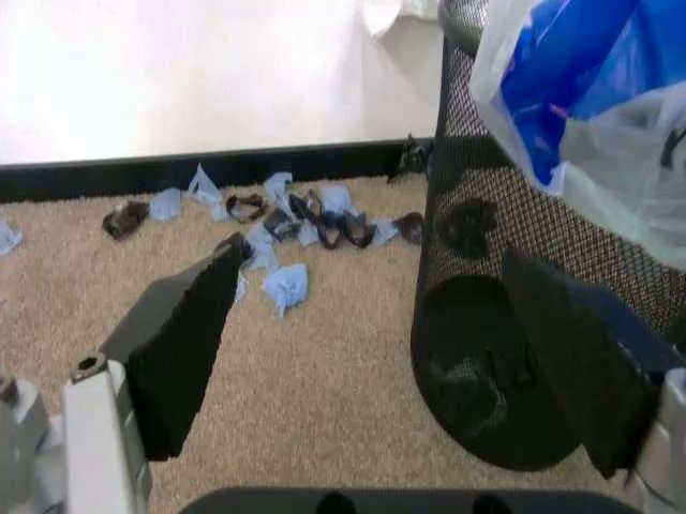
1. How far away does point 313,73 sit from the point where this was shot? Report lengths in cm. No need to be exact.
52 cm.
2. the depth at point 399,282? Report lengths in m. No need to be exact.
0.48 m.
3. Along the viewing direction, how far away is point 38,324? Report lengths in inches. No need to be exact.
16 in.
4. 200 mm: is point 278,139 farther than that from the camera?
Yes.
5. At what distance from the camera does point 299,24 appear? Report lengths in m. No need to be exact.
0.49 m.
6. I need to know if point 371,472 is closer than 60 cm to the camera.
Yes.
